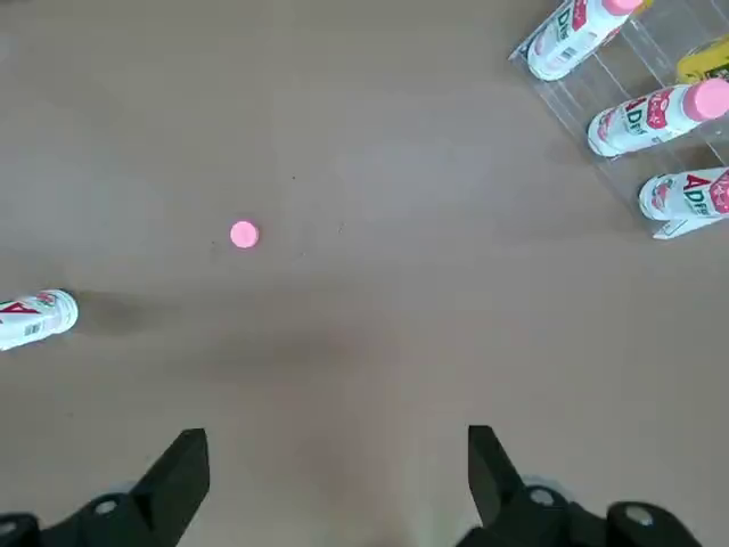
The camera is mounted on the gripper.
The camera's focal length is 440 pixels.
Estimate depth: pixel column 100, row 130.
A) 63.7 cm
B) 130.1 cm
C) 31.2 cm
A)
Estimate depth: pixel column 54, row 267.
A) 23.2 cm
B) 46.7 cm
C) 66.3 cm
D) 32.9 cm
C)
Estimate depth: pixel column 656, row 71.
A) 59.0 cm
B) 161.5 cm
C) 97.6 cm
A)
